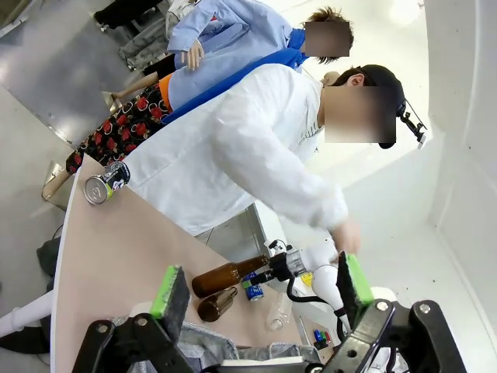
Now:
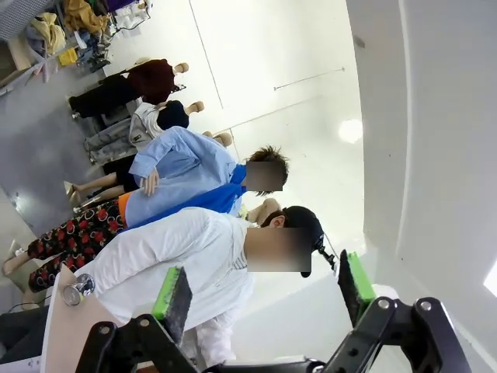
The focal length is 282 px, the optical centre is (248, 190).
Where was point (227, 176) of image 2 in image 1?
[284, 40]
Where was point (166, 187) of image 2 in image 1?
[213, 59]
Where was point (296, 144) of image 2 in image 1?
hidden
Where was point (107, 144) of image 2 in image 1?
[144, 48]
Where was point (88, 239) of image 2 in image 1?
[130, 135]
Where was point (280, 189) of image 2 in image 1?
[347, 54]
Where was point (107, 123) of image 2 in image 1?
[140, 28]
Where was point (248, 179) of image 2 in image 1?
[308, 43]
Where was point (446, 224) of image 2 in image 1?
out of view
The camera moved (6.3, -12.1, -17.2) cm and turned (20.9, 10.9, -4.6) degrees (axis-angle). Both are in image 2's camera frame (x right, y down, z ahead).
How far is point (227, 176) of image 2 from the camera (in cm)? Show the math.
Same point in image 1: (284, 40)
Lens distortion: too large to triangulate
Depth ≈ 132.2 cm
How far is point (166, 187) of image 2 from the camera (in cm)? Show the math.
Same point in image 1: (213, 59)
Lens distortion: too large to triangulate
Depth ≈ 122.6 cm
